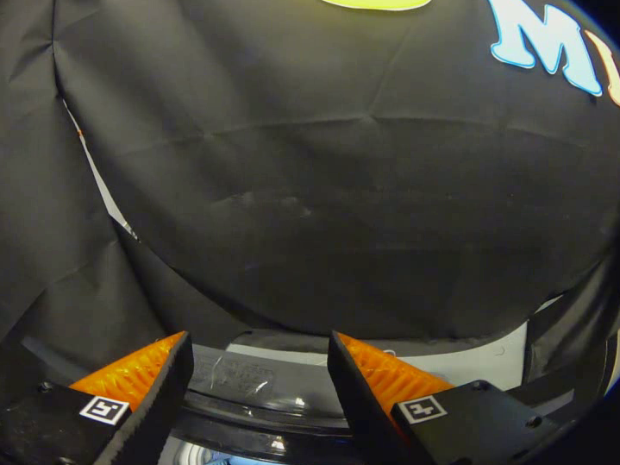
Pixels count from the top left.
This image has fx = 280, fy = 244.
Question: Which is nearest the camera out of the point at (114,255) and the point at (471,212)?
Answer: the point at (114,255)

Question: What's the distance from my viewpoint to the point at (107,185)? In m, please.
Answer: 0.493 m

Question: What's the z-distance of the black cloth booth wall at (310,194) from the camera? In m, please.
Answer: 0.606 m

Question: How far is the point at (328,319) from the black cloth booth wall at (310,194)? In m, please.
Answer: 0.530 m

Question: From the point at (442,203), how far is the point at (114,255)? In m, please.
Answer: 0.768 m

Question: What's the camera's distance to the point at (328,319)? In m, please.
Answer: 0.911 m

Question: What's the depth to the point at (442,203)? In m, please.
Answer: 0.611 m

